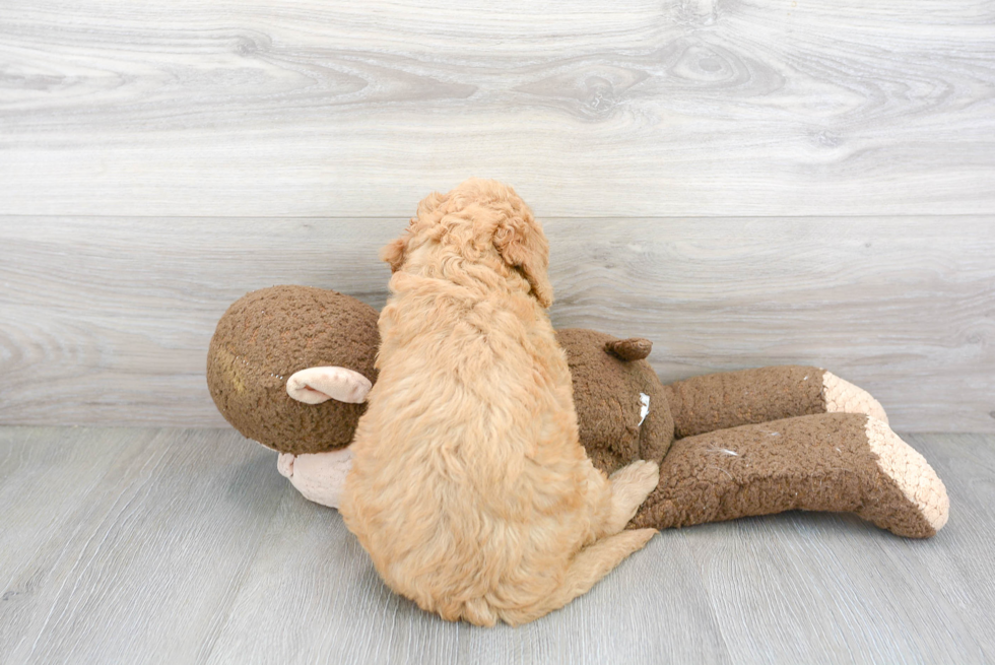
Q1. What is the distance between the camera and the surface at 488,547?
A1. Around 21.4 inches.

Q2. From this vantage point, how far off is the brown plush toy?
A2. 25.8 inches.

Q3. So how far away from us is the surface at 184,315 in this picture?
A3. Looks like 30.8 inches.

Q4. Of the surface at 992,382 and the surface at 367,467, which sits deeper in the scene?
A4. The surface at 992,382 lies farther out.

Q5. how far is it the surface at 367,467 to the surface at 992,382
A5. Straight line: 23.0 inches.

